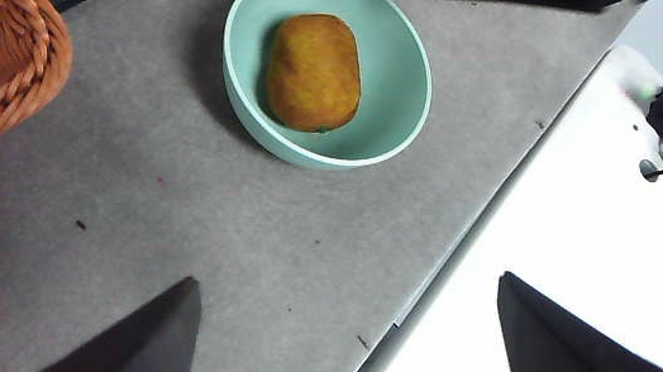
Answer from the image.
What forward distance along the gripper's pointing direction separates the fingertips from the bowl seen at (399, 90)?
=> 231 mm
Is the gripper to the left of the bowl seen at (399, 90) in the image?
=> yes
